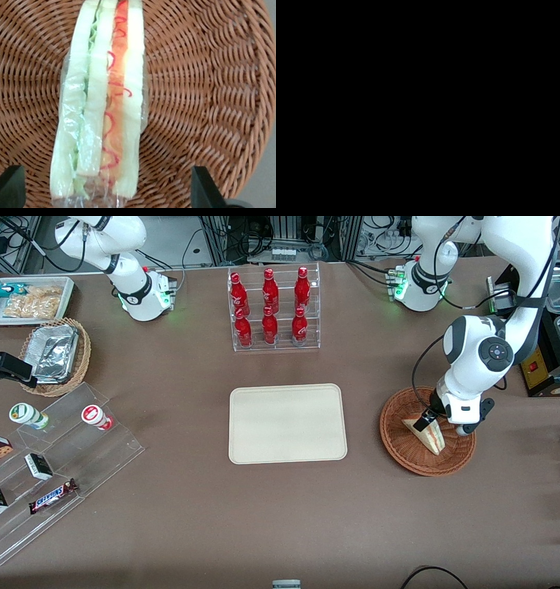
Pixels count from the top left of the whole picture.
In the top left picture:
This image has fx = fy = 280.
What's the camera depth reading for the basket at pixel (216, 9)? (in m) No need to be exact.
0.22
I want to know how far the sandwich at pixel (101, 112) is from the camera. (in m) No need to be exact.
0.16
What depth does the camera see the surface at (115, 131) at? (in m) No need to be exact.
0.16
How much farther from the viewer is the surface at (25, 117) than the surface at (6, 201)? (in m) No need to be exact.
0.13
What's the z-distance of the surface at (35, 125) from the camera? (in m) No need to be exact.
0.26
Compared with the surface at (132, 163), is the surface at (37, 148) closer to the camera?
no
